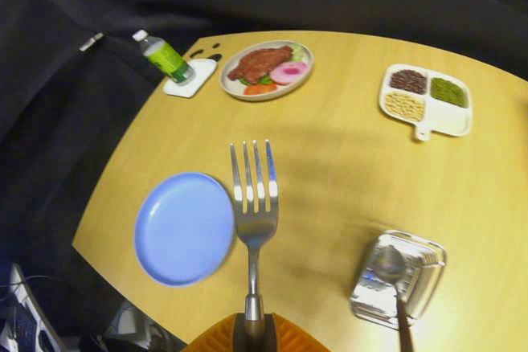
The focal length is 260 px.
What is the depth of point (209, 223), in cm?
40.8
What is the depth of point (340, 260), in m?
0.322
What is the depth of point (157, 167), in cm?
50.4
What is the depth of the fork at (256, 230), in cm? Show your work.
Real span ≈ 2.4 cm
Edge pixels: (237, 231), (276, 229)
Apparent span = √((276 - 237)² + (231 - 229)²) = 39 px
Depth = focal length × real span / apparent span = 260 × 2.4 / 39 = 16.0 cm
